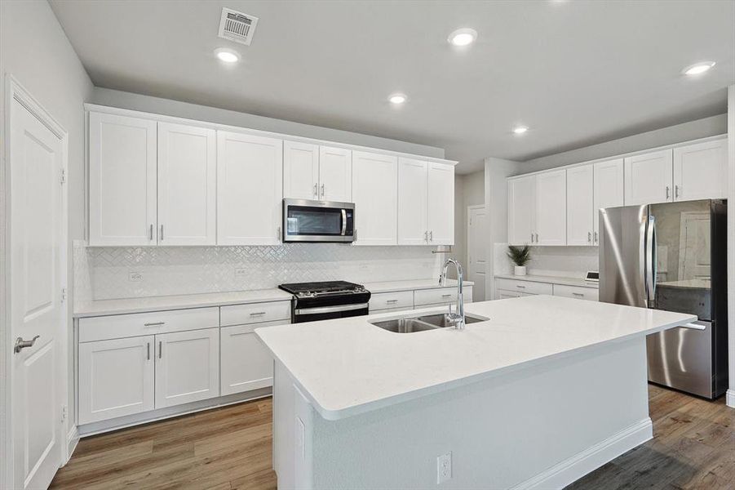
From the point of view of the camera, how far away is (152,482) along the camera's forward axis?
2.09m

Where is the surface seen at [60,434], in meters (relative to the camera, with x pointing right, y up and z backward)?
(-1.85, -1.14, -2.19)

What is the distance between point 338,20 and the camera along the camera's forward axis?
217 cm

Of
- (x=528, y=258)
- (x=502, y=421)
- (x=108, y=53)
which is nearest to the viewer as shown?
(x=502, y=421)

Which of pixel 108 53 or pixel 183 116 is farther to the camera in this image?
pixel 183 116

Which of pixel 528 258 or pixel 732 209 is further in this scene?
pixel 528 258

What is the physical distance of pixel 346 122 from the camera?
3.94 m

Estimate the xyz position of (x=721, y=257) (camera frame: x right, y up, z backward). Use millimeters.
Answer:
(3131, -112, -3203)

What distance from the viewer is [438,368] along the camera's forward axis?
1.39m

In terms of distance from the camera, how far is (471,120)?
3.91 meters

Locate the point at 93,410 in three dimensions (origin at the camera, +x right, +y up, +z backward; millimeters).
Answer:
(-1934, -1165, -2555)

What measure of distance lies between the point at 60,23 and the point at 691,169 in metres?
5.32

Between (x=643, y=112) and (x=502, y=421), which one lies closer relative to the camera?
(x=502, y=421)

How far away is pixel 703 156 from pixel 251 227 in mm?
4428

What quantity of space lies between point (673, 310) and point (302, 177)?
373 cm

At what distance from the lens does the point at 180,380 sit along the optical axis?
285 centimetres

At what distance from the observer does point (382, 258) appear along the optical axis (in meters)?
4.53

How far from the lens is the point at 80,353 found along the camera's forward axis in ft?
8.20

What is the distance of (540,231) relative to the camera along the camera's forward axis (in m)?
5.18

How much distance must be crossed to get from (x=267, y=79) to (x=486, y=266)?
4144mm

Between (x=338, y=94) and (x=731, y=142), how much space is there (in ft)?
11.1

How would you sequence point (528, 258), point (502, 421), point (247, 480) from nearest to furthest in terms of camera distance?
point (502, 421) → point (247, 480) → point (528, 258)

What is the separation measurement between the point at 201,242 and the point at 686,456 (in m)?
3.88
